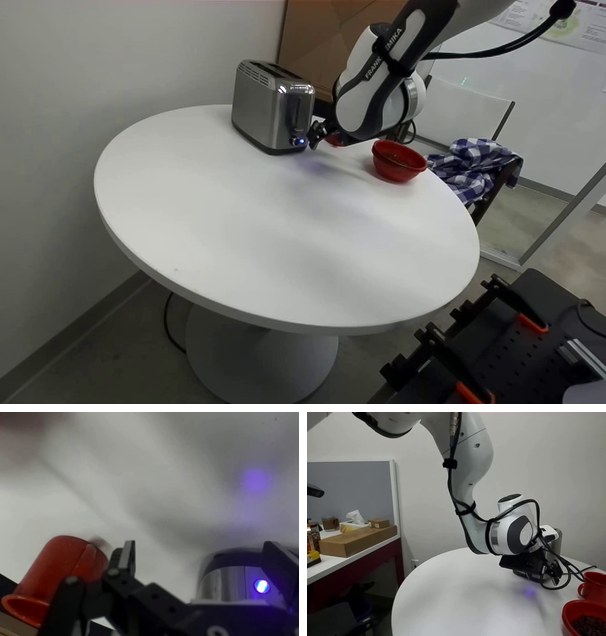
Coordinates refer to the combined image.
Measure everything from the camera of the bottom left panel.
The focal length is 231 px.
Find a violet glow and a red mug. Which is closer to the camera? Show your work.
Violet glow: at (256, 481), depth ≈ 16.4 cm
Red mug: at (59, 566), depth ≈ 23.6 cm
Comparison: 16.4 < 23.6
Closer to the camera: violet glow
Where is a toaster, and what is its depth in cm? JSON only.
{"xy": [224, 582], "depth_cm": 18.9}
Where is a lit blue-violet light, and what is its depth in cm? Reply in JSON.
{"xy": [261, 586], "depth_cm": 17.7}
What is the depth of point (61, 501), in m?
0.225
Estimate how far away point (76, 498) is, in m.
0.218
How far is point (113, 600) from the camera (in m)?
0.114
